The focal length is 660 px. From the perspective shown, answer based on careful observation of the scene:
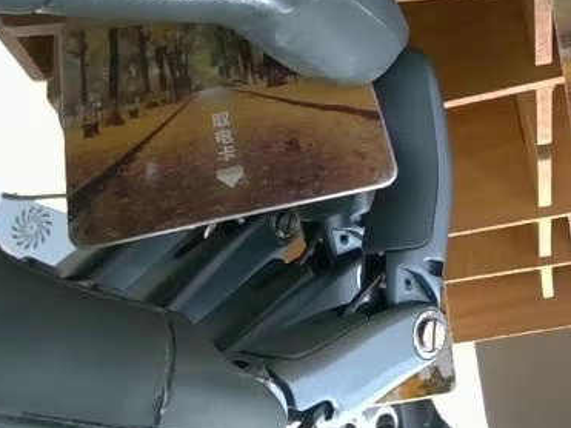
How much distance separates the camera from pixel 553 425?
0.321 metres

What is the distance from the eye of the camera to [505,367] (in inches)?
13.51

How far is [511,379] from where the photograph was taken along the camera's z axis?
33.9 cm

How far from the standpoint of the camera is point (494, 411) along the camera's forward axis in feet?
1.095

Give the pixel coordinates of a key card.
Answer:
(223, 150)

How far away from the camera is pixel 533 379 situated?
33.6 cm
